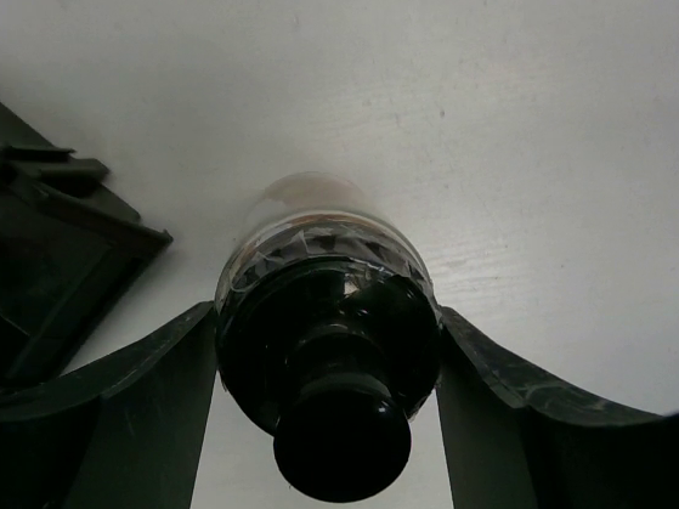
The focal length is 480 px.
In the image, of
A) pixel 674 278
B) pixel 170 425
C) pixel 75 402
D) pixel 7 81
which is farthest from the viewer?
pixel 674 278

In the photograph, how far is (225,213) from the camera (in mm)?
255

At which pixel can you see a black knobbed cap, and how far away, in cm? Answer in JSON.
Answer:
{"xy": [341, 440], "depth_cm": 9.4}

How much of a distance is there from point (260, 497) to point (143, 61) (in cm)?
25.7

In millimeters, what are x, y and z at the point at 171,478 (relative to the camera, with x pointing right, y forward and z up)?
(-37, 105, -50)

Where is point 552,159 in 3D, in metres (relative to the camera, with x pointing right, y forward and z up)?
(0.112, 0.251, 0.050)

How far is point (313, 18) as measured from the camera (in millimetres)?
236

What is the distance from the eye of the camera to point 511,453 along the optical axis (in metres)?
0.074

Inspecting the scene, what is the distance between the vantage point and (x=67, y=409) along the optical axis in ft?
0.226

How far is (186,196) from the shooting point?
0.831 feet

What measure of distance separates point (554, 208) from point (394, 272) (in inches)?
6.78

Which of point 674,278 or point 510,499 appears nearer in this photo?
point 510,499

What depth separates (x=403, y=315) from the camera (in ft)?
0.395

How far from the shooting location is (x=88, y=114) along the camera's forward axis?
0.801ft

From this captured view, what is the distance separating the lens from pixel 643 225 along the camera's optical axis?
259 mm

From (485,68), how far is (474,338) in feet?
0.582

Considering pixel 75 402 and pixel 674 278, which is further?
pixel 674 278

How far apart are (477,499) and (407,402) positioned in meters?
0.034

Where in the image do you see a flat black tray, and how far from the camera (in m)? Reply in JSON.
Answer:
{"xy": [37, 271], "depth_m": 0.256}
